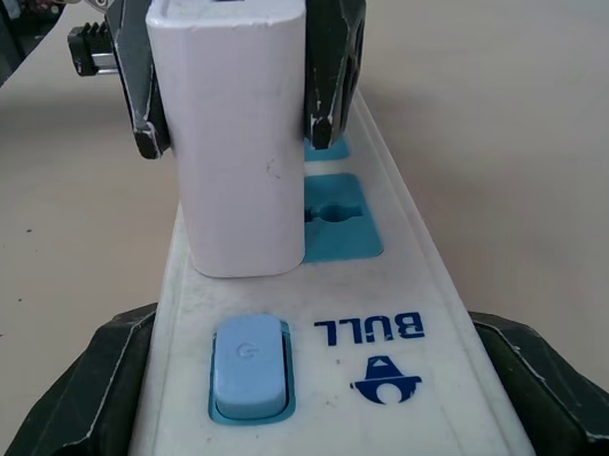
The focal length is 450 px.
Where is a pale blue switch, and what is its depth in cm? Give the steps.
Location: (249, 377)
Endpoints: (213, 366), (285, 366)
Span in the image = 285 - 213 = 72 px
Actual span ~ 1.1 cm
Distance = focal length * actual span / span in the image = 450 * 1.1 / 72 = 6.9 cm
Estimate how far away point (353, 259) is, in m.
0.09
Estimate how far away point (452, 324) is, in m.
0.08
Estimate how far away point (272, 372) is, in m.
0.07
